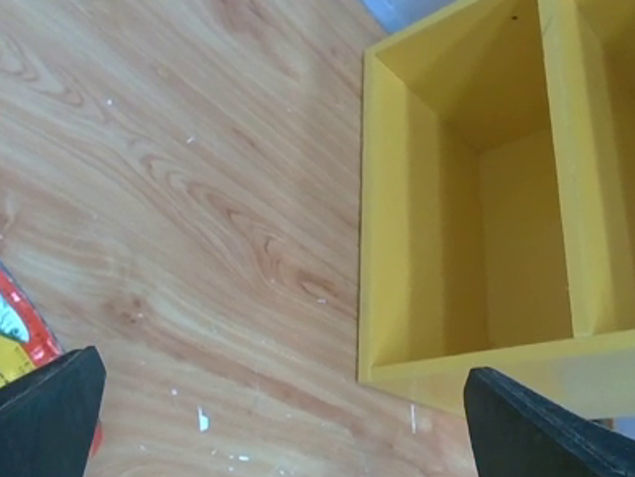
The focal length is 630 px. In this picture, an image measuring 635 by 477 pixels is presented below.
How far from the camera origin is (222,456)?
39.1 centimetres

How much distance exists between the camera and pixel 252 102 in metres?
0.508

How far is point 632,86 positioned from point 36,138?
0.602 m

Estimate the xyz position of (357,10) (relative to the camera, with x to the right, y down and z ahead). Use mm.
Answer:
(41, -237, 685)

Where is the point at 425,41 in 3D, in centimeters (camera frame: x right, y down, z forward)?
(10.5, -19.1, 64.0)

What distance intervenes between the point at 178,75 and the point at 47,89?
10.9 centimetres

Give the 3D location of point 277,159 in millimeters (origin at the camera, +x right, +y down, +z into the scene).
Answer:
(-33, -63, 515)

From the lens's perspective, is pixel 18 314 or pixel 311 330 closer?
pixel 18 314

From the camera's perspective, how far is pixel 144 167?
0.403m

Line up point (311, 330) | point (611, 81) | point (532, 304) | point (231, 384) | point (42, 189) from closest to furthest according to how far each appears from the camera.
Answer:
1. point (42, 189)
2. point (231, 384)
3. point (311, 330)
4. point (611, 81)
5. point (532, 304)

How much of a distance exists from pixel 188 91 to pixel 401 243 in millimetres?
256

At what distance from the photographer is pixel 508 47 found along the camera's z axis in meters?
0.639

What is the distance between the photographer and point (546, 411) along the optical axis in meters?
0.112

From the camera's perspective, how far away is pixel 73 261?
0.346 metres

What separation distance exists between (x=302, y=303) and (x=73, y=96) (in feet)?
0.733

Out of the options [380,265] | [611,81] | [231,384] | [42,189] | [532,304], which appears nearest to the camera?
[42,189]

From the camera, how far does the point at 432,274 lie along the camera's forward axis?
641 millimetres

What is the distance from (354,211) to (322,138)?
71 mm

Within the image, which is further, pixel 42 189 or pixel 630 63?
pixel 630 63

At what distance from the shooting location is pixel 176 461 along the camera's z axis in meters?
0.363

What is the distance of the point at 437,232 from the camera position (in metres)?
0.673

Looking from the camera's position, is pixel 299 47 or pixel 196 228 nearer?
pixel 196 228

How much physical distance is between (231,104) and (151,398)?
235 millimetres
